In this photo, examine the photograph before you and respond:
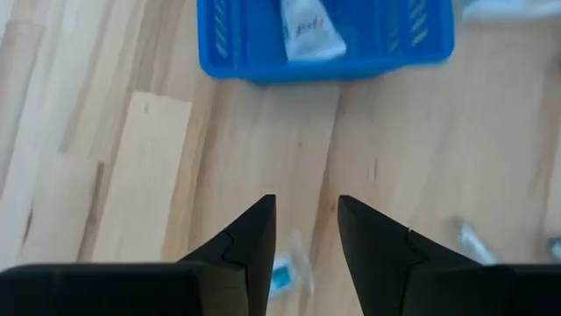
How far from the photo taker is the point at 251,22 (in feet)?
0.594

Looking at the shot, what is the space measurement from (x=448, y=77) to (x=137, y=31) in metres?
0.206

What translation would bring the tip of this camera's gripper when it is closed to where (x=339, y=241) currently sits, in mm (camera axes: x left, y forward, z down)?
(-25, 67, 31)

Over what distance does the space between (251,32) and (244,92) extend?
0.039 m

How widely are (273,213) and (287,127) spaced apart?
97 millimetres

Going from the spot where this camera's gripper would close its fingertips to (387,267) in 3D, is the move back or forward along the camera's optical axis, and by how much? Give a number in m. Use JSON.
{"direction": "back", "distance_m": 0.042}

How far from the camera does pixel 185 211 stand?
0.180 metres

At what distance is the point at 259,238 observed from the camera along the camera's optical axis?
0.072 metres

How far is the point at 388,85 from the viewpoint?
0.181 meters

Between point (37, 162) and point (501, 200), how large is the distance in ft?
0.979

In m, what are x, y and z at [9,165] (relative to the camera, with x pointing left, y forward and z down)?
(0.179, 0.184, 0.003)

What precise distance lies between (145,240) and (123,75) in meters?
0.109

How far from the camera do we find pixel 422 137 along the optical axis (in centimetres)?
17.9

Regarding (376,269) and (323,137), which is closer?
(376,269)

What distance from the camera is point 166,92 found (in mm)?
184

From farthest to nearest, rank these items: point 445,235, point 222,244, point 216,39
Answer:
point 445,235, point 216,39, point 222,244

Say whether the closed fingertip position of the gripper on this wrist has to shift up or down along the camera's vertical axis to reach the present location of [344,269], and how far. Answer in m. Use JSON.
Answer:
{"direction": "down", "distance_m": 0.049}

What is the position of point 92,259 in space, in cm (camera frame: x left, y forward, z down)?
(12.2, 18.0, 6.3)

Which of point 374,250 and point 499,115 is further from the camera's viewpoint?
point 499,115

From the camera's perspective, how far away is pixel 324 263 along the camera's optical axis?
17.6 centimetres

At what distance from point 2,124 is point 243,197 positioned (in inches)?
6.58

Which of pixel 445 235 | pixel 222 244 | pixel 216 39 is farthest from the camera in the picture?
pixel 445 235

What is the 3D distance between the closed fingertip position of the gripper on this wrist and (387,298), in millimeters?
47

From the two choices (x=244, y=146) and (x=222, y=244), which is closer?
(x=222, y=244)

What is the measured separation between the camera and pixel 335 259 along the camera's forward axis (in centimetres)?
17.6

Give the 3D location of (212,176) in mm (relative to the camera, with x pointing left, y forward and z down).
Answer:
(45, 181, 10)

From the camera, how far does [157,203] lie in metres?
0.181
